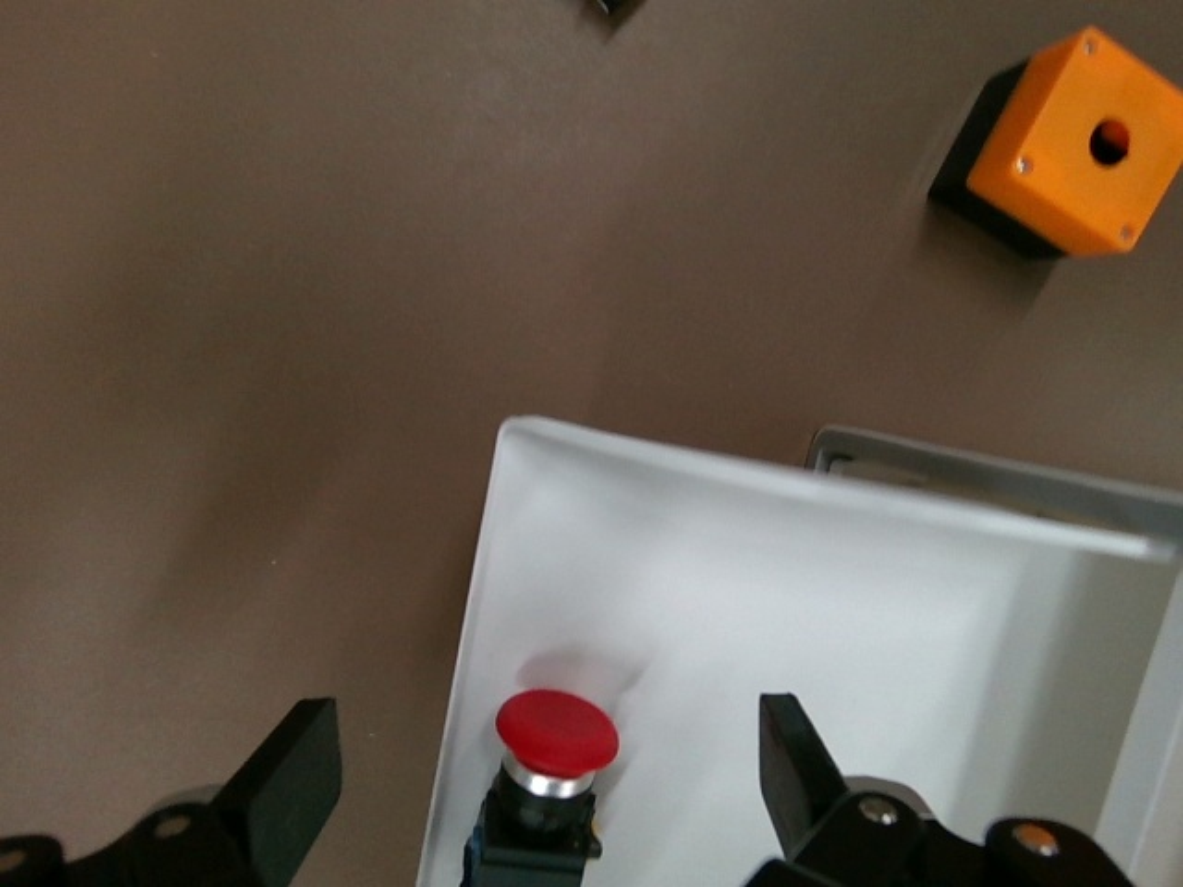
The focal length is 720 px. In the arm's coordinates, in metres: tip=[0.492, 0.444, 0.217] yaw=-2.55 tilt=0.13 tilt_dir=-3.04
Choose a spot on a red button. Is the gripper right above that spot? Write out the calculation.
Red button: at (561, 738)
Where the gripper would land: (537, 603)
Gap right in the picture ~ 0.005 m
Gap up in the picture ~ -0.034 m
Picture right, in the arm's axes = (cos(yaw), sin(yaw)) = (cos(-2.55), sin(-2.55)) = (-0.830, -0.558)
Picture up, in the arm's axes = (-sin(yaw), cos(yaw)) = (0.558, -0.830)
Move = gap right * picture right + gap up * picture up = 0.005 * (-0.830, -0.558) + (-0.034) * (0.558, -0.830) = (-0.023, 0.025) m
Goal = tip + move = (0.492, 0.444) + (-0.023, 0.025) = (0.469, 0.469) m
Distance to move = sqrt((-0.023)**2 + 0.025**2) = 0.034 m
Lined up (within 0.02 m)? 0.034 >= 0.02, so no
